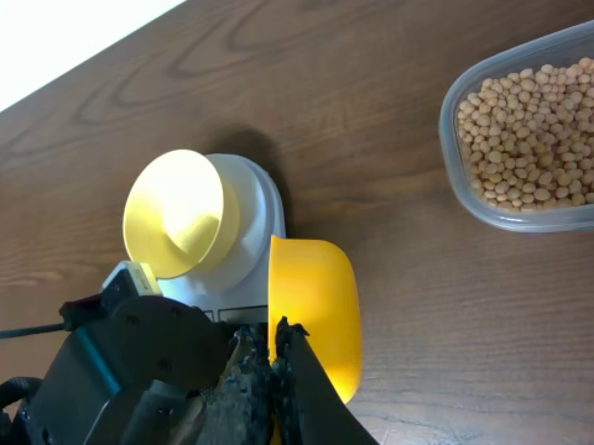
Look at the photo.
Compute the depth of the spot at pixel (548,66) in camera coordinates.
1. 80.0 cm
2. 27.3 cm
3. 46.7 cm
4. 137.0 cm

2.

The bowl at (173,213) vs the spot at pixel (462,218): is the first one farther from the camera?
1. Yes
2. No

1.

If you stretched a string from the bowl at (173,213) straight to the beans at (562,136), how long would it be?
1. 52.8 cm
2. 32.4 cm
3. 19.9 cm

2.

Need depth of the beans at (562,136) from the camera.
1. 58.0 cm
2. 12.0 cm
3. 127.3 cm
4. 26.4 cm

4.

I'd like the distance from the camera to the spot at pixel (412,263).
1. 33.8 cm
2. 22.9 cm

1.

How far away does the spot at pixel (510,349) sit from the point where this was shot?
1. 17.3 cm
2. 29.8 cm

2.

